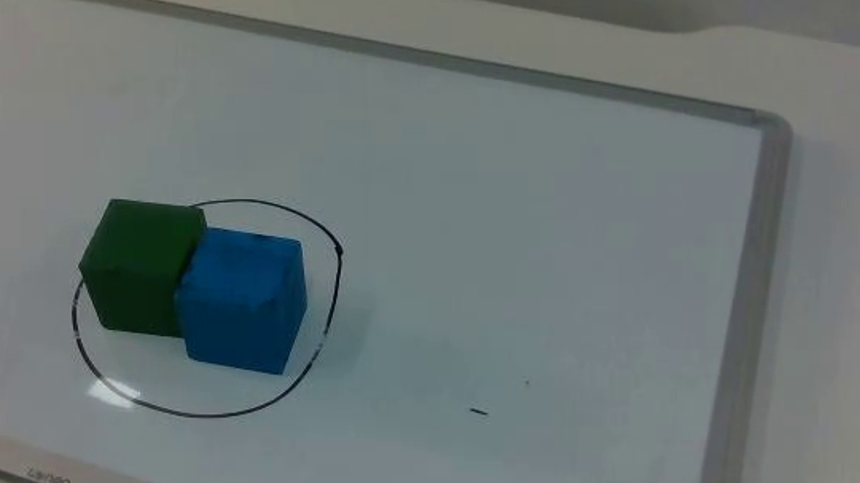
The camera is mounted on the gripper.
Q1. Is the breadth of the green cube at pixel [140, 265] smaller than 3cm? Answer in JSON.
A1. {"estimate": false}

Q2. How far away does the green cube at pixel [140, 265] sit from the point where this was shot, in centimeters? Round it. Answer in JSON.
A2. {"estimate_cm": 47}

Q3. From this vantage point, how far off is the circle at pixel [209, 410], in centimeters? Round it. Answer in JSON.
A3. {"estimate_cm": 47}

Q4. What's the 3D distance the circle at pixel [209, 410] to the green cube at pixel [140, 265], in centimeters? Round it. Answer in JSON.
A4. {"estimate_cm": 8}

